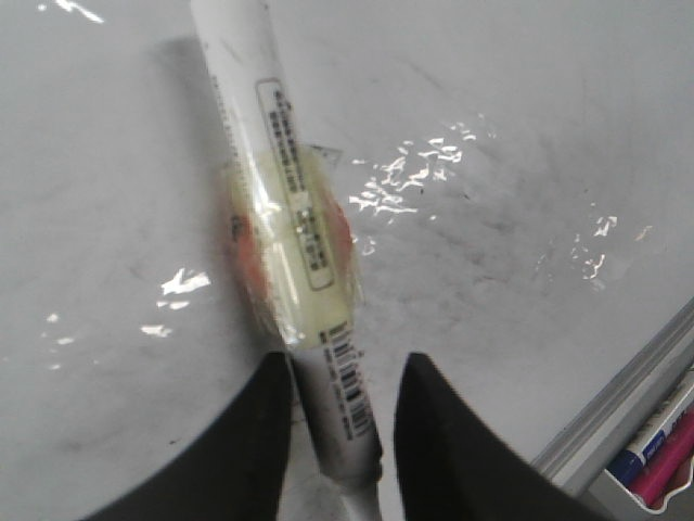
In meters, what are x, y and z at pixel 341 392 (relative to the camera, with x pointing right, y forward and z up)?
(-0.001, 0.107, -0.031)

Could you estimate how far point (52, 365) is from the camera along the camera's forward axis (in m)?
0.109

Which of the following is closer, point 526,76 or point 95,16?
point 95,16

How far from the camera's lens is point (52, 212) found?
11.3cm

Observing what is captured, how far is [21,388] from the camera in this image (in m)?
0.105

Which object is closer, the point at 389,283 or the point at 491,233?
the point at 389,283

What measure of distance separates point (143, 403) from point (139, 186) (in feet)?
0.158

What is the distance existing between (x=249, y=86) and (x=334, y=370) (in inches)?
2.27

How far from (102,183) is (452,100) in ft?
0.374

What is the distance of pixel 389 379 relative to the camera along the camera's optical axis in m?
0.154

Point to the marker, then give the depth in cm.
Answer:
(294,206), 10.3 cm

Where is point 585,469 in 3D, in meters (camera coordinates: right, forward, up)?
(0.079, 0.180, -0.077)

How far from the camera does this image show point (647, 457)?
189 millimetres

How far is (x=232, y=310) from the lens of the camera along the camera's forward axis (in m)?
0.131

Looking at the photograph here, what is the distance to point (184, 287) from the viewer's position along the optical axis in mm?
124

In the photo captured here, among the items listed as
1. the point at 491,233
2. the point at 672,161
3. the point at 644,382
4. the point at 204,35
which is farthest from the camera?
the point at 672,161

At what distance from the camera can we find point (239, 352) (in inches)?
5.13
